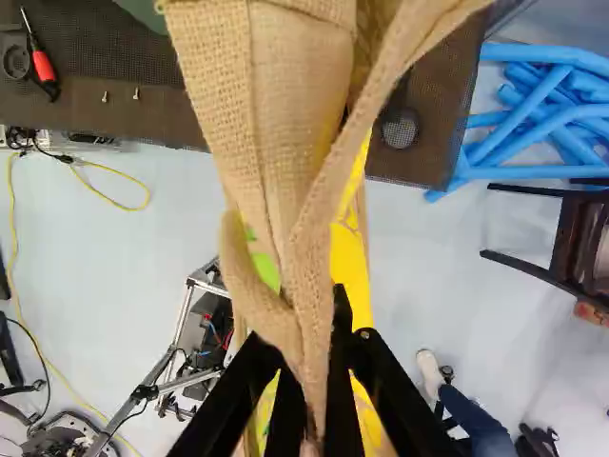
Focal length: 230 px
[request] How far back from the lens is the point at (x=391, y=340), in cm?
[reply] Estimated at 135.9 cm.
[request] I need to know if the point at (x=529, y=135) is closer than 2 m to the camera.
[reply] yes
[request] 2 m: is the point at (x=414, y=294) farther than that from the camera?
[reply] no
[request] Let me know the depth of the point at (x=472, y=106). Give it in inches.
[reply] 40.5 in from the camera.
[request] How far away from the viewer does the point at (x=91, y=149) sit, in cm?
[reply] 107.4 cm.
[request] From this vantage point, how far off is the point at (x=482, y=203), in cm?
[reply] I'd estimate 115.9 cm.
